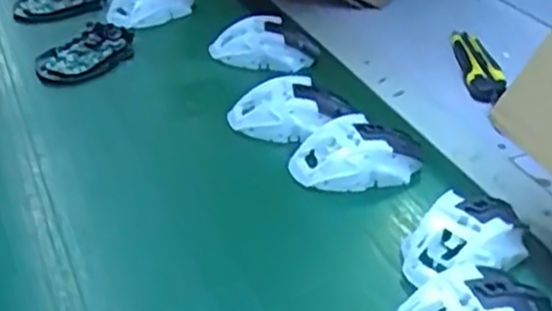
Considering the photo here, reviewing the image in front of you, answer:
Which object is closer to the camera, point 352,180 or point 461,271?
point 461,271

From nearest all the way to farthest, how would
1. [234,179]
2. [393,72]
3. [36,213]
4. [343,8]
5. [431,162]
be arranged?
[36,213] → [431,162] → [234,179] → [393,72] → [343,8]

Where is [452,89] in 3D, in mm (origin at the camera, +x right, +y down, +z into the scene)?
(182, -68, 743)

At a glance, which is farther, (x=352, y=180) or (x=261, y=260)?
(x=261, y=260)

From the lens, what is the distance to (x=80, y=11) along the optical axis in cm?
84.3

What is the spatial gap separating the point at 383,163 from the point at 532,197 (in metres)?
0.128

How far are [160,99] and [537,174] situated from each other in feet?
1.180

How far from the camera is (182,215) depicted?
0.729m

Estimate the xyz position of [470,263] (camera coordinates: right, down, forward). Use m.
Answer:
(0.131, 0.073, 0.491)

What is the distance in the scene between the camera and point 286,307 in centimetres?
74.6

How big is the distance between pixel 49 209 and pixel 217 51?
0.944 feet

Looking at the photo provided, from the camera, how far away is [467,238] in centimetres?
51.2

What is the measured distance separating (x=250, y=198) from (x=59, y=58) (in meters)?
0.234

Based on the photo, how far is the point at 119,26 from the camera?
2.619ft

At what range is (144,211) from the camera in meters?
0.732

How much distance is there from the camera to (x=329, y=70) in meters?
0.759

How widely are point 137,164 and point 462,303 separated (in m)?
0.368

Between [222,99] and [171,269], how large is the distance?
0.195 m

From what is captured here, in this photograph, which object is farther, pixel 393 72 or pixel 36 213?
pixel 393 72

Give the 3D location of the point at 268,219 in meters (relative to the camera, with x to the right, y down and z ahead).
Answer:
(-0.007, 0.062, 0.718)

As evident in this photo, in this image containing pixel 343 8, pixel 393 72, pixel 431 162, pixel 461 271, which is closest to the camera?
pixel 461 271

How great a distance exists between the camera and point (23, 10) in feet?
2.706

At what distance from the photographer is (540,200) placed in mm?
600
